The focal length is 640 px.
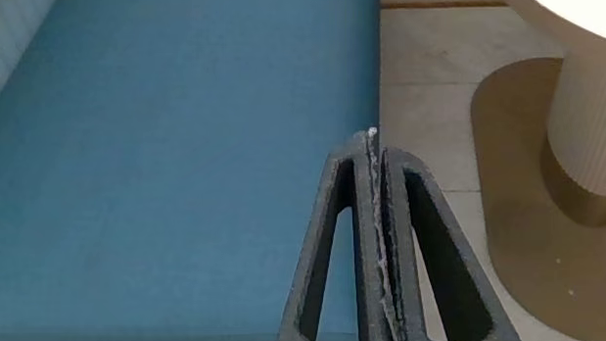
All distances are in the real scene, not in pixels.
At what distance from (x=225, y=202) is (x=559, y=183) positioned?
2.445 ft

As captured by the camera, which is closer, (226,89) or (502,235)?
(226,89)

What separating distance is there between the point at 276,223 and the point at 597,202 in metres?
0.728

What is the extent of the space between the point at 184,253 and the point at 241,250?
0.057 meters

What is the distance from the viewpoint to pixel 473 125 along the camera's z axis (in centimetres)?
135.3

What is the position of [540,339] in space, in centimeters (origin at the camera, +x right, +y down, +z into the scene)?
(39.0, 27.6, 103.0)

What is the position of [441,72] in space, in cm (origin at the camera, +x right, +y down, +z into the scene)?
(32.1, -22.7, 147.5)

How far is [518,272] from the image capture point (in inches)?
43.55

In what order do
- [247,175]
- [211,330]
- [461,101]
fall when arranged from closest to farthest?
[211,330], [247,175], [461,101]

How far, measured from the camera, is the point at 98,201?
698mm

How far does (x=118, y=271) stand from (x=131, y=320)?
60 millimetres

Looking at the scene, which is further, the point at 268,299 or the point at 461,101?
the point at 461,101

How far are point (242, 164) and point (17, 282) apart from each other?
0.261m

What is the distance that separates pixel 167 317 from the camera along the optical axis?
59.6 cm

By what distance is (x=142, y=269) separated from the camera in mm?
633

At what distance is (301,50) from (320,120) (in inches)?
5.37

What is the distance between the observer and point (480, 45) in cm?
152.9

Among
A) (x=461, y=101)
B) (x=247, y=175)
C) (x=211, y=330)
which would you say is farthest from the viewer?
(x=461, y=101)

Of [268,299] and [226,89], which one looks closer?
[268,299]

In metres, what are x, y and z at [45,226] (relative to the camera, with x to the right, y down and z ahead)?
(-0.271, 0.060, 0.678)

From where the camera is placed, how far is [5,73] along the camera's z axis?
2.869ft

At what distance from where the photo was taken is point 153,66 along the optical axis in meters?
0.852

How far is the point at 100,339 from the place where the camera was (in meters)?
0.595
